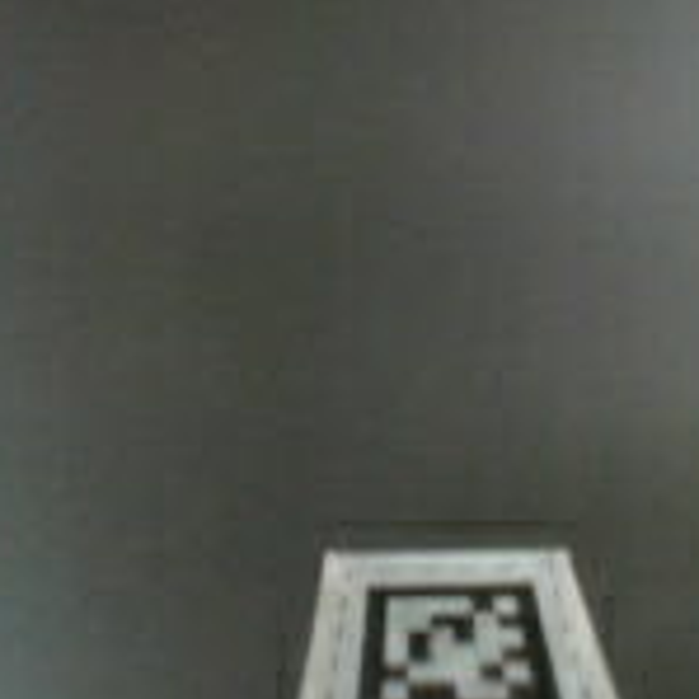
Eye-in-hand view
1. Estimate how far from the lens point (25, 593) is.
About 20.1 centimetres.
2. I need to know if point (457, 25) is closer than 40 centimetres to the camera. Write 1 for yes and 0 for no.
1
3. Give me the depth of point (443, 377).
About 19.6 centimetres.
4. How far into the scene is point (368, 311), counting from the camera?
About 19.5 centimetres.
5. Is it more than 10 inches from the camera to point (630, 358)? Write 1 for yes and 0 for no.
0
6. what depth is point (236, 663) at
About 20.2 centimetres.
